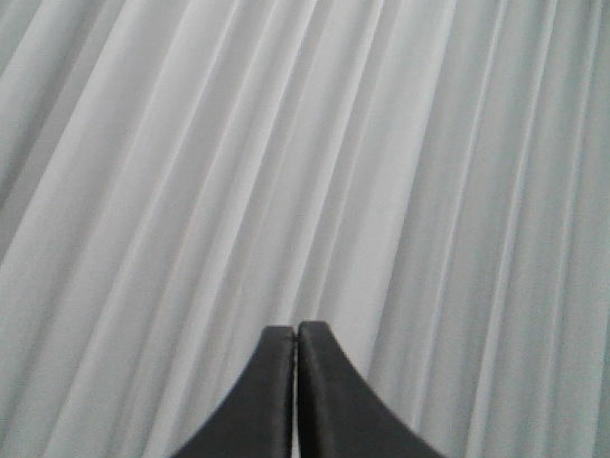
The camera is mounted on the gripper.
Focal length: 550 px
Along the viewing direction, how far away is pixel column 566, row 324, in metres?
About 1.108 metres
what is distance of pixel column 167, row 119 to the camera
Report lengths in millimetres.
About 927 millimetres
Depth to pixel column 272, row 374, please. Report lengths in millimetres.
About 92 millimetres
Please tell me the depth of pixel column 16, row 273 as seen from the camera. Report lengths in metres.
About 0.762 metres
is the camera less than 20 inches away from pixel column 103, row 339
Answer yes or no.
No
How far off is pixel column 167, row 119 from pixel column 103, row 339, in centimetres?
About 37.4 centimetres
